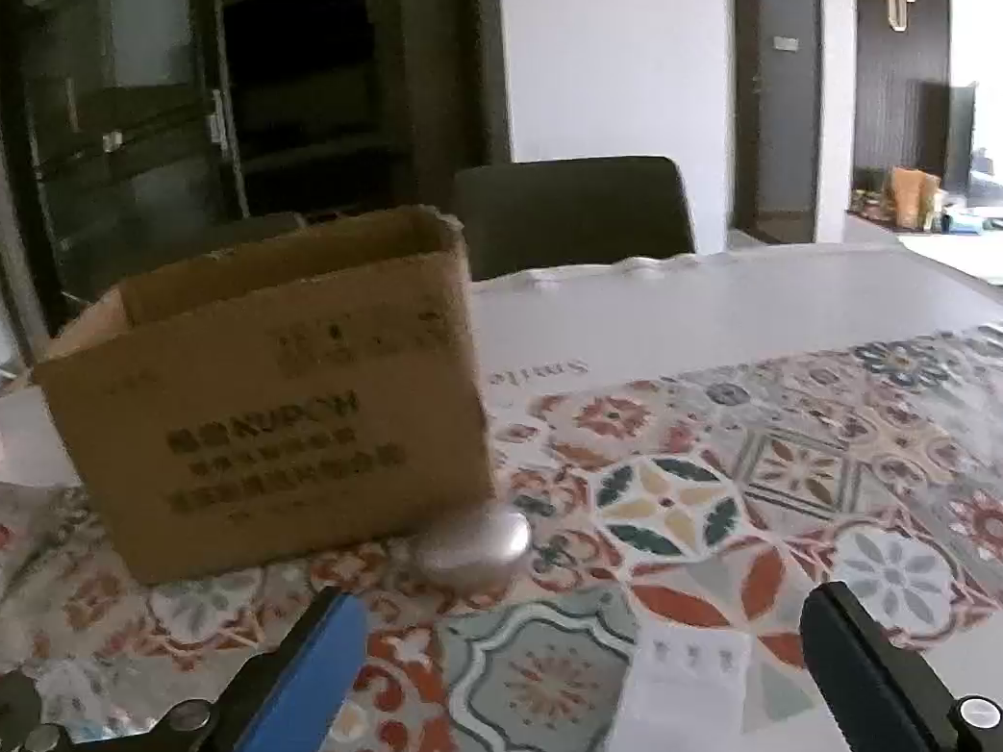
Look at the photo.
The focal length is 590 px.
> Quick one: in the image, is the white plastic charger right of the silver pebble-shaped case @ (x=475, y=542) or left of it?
Right.
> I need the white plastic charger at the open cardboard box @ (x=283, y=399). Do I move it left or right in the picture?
Left.
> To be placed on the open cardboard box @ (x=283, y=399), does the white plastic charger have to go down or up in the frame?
Up.
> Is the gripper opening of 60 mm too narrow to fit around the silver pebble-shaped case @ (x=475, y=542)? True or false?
False.
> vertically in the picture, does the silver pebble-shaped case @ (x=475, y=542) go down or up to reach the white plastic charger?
Down.
